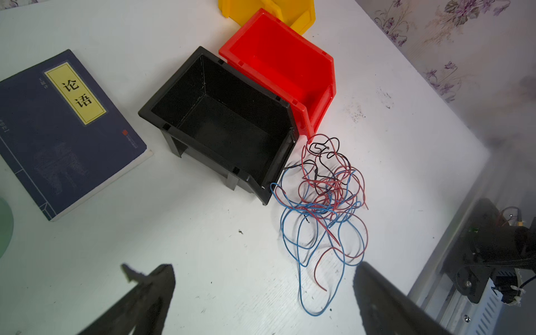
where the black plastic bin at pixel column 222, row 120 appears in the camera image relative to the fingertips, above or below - Above
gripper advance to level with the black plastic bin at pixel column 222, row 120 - 24 centimetres
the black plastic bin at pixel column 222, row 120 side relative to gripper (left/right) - Left
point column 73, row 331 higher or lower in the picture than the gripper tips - Lower
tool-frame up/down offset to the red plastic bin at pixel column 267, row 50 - Up: 11 centimetres
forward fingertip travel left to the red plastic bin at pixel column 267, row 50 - 33 centimetres
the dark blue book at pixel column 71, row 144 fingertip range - 29 centimetres
